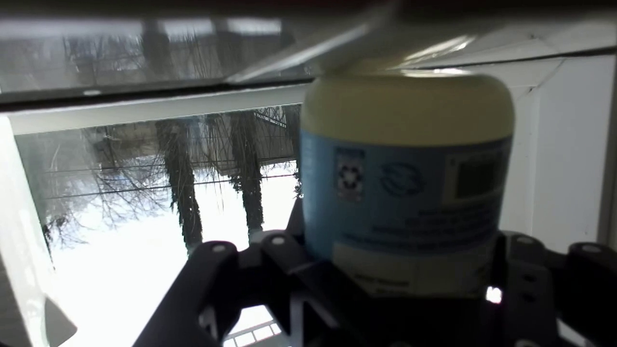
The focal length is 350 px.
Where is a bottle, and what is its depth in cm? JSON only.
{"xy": [406, 135], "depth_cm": 8.6}
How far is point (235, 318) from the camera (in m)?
0.12
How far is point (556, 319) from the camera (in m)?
0.08
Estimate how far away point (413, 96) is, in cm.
8.6
